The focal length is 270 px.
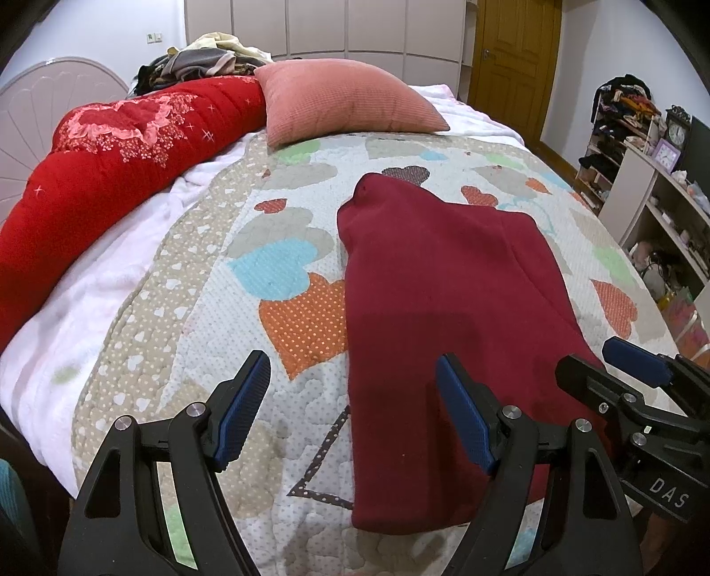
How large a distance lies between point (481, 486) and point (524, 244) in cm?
19.3

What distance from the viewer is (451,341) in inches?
5.79

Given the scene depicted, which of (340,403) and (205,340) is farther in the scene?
(205,340)

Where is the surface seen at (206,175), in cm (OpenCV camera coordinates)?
(-26.6, -20.9, 41.8)

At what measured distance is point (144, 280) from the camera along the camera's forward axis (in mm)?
242

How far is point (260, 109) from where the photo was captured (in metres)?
0.567

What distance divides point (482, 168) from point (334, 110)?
302 mm

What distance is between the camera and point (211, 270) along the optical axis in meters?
0.261

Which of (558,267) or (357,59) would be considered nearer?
(558,267)

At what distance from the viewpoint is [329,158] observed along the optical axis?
44.3 cm

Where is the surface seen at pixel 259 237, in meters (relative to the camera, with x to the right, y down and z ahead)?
(-0.106, -0.060, 0.298)

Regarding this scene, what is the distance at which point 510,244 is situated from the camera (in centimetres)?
20.2

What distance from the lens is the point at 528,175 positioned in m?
0.432

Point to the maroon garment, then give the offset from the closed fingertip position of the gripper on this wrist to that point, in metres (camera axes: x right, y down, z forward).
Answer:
(444, 283), offset (0.060, -0.038, 0.039)

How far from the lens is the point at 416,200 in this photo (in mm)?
213

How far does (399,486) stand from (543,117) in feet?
11.477

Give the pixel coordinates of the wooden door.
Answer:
(514, 66)

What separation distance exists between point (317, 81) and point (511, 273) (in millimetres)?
520

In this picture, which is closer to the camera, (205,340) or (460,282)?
(460,282)
